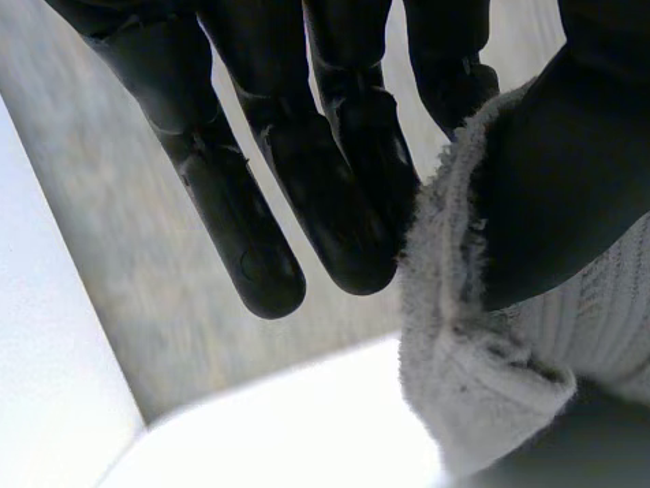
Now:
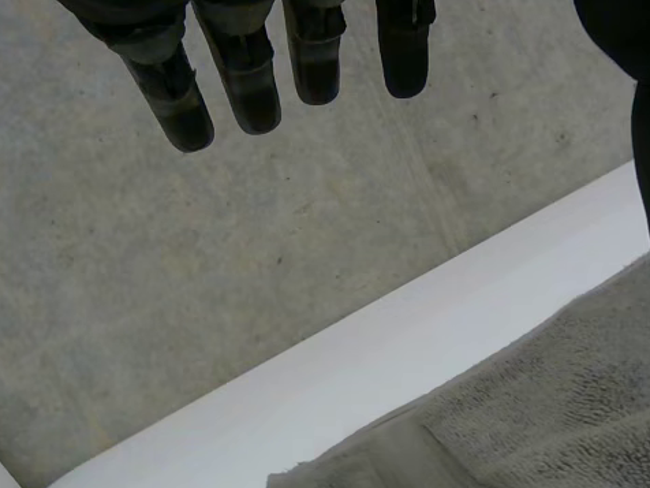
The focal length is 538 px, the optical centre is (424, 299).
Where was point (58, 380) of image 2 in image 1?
[191, 315]
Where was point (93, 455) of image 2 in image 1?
[208, 396]
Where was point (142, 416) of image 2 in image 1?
[260, 367]
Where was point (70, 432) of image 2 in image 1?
[192, 368]
